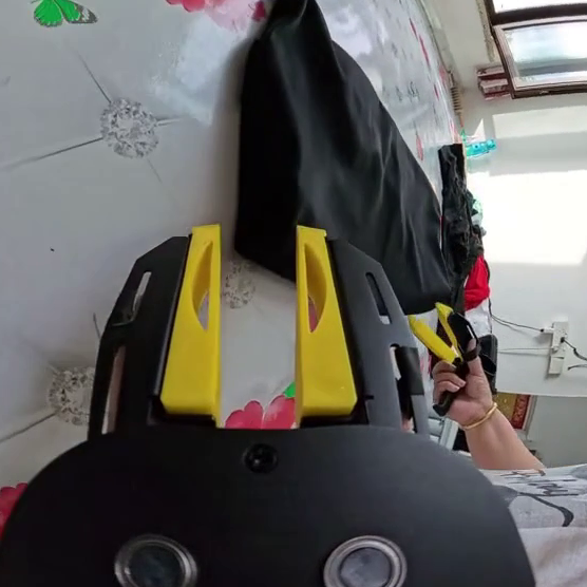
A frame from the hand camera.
### How much distance lies between pixel column 27, row 70 and pixel column 35, row 357, point to point? Give it in cm. Round it.
~16 centimetres

### Tell me how far into the scene pixel column 513, row 128 sits, measured from the camera. Give it in cm. Round it.
Roughly 179 centimetres.

### Is pixel column 35, row 357 or is pixel column 219, row 16 the farther one from the camera?
Pixel column 219, row 16 is the farther one.

### Say how far pixel column 282, row 461 is from pixel column 219, row 16. Give it in cm. Round it.
About 30 centimetres apart.

### How long would a straight line from pixel column 129, row 403 to pixel column 513, row 128 be? Give it in cm. Round it.
~284 centimetres

### Estimate depth: pixel column 282, row 461. Give it in cm. Round it.
5 centimetres from the camera.

### Taking pixel column 27, row 70 as the reference, how far behind it is pixel column 200, row 219 in depth? Give it in cm. Round it.
Looks like 11 centimetres.

